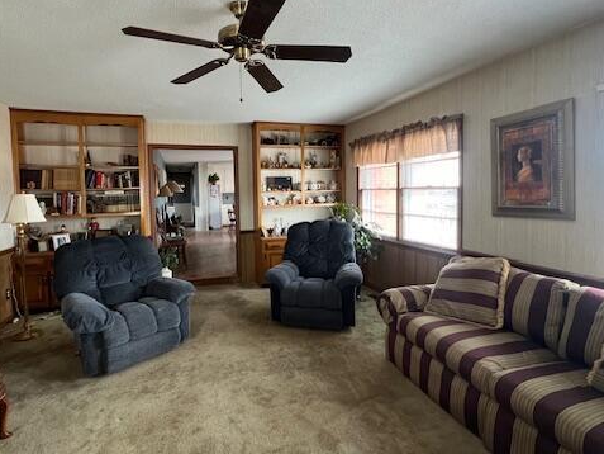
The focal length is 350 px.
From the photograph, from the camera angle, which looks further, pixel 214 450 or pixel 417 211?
pixel 417 211

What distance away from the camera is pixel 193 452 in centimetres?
196

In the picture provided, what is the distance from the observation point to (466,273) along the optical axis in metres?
2.73

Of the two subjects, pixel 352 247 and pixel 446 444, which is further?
pixel 352 247

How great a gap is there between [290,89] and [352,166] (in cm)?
206

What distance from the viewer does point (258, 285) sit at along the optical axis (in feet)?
17.7

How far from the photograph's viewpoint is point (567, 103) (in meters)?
2.56

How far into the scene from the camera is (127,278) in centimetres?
338

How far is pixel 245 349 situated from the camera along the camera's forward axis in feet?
10.5

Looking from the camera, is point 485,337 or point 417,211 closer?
point 485,337

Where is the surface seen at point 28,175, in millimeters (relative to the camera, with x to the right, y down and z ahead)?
(-3504, -662, 4267)

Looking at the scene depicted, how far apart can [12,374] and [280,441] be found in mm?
2304

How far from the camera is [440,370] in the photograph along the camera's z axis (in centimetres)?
239

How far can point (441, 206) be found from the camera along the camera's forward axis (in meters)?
3.91

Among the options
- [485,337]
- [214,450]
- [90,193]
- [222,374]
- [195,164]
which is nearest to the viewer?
[214,450]

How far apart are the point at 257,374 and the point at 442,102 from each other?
3.14m

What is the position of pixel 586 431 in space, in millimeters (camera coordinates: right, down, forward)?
(1145, 821, 1550)

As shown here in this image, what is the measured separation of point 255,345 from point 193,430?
1.18m

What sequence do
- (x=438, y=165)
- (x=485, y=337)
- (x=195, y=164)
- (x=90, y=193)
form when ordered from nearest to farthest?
(x=485, y=337) → (x=438, y=165) → (x=90, y=193) → (x=195, y=164)

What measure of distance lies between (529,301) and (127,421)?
2649mm

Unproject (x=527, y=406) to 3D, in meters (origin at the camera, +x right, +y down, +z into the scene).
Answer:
(1.05, 0.83, 1.77)

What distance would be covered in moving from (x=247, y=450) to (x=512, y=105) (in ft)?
10.3

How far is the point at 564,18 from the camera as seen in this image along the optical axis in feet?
7.55
